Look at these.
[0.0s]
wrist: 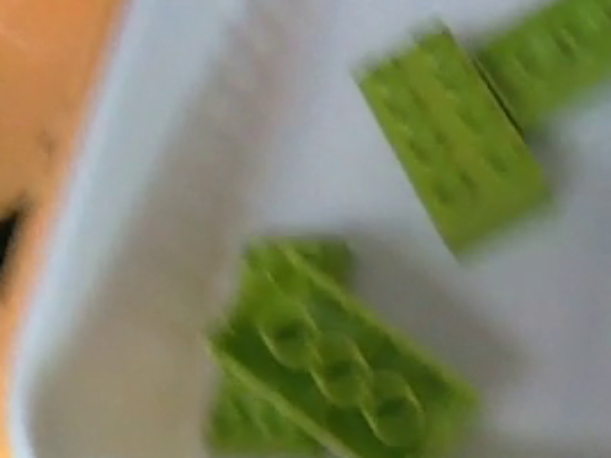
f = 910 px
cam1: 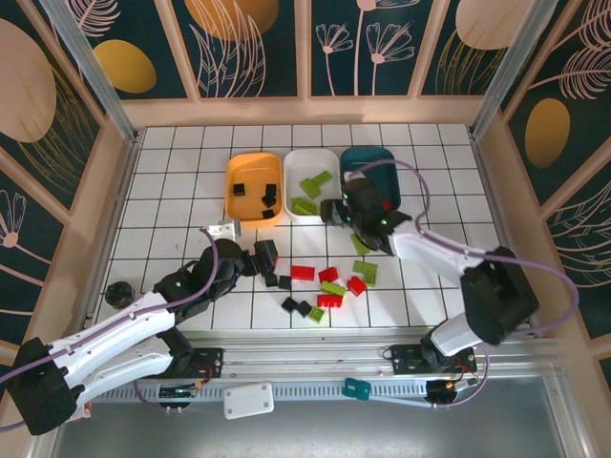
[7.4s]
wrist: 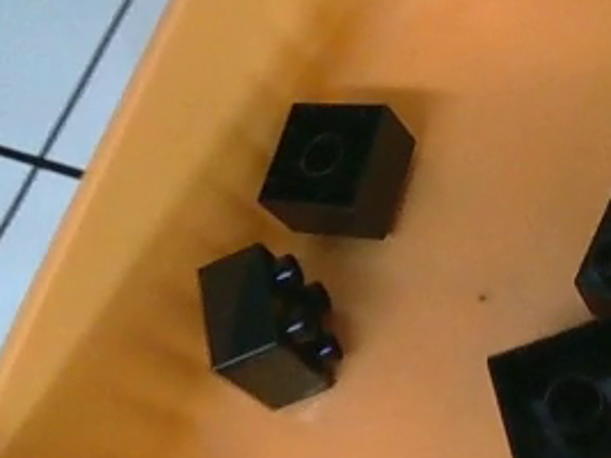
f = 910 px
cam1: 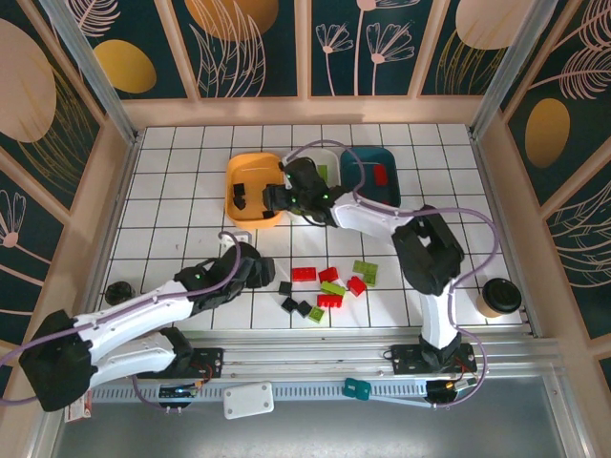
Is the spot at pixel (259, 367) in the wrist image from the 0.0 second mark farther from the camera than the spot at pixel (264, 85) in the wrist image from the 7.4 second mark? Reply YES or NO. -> NO.
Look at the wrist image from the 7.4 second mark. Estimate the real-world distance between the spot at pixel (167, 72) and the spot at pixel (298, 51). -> Roughly 4.7 cm.
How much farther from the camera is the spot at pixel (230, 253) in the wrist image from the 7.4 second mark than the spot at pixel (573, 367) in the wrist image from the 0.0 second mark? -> 3.9 cm.
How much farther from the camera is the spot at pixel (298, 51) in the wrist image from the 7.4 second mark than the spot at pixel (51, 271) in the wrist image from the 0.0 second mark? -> 4.7 cm.
